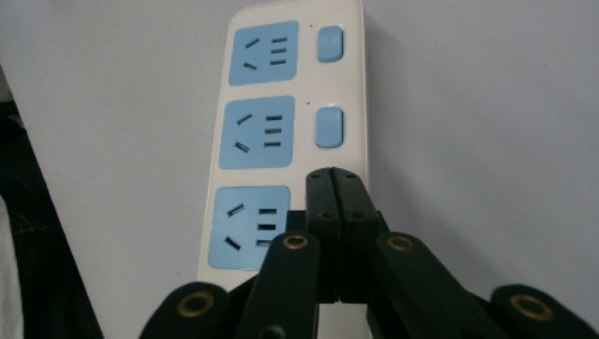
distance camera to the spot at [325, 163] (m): 0.125
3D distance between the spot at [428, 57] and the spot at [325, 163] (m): 0.086
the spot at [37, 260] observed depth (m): 0.290
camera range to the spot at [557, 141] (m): 0.132
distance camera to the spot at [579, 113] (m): 0.133
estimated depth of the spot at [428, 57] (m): 0.159
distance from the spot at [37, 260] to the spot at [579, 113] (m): 0.418
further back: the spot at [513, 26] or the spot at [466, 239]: spot at [513, 26]
